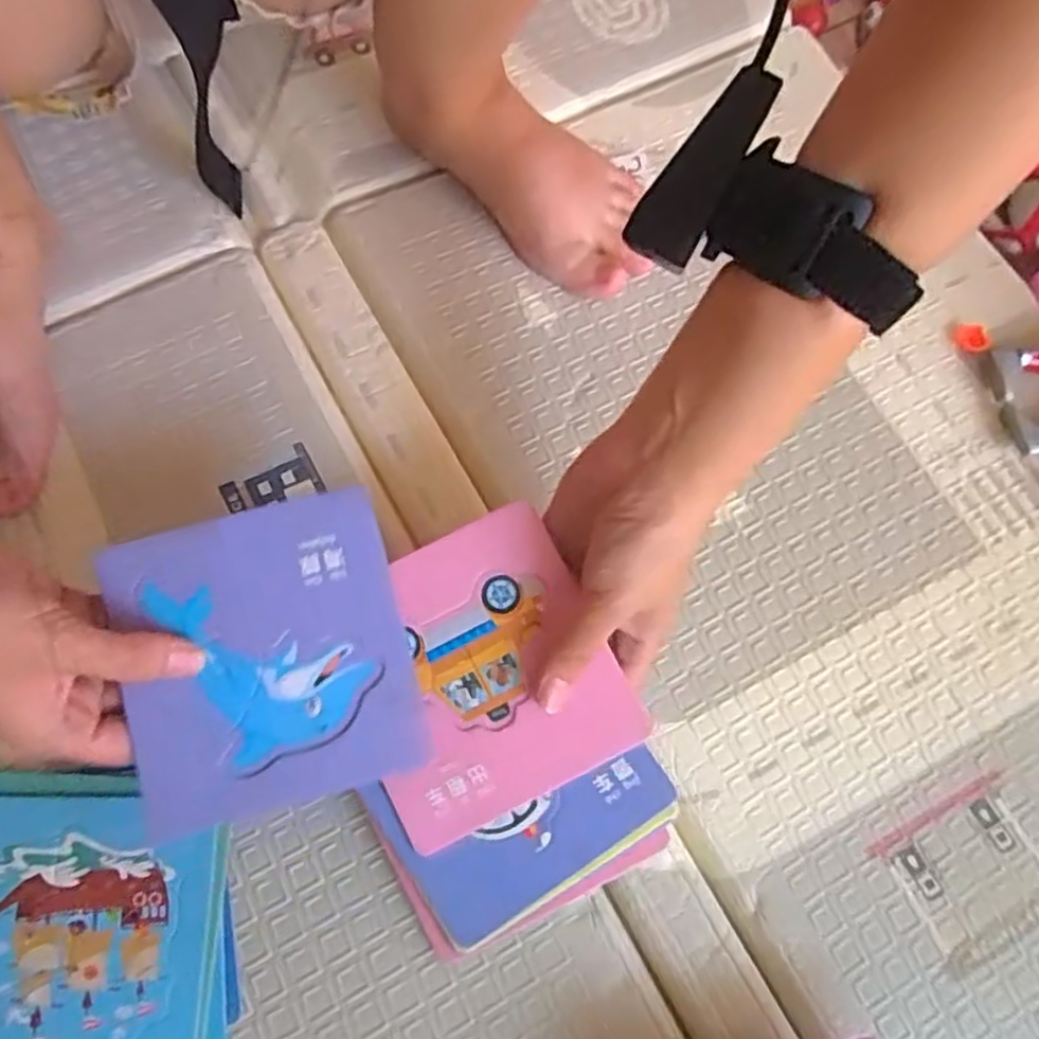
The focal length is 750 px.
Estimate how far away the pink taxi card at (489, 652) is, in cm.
34.5
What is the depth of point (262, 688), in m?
0.32
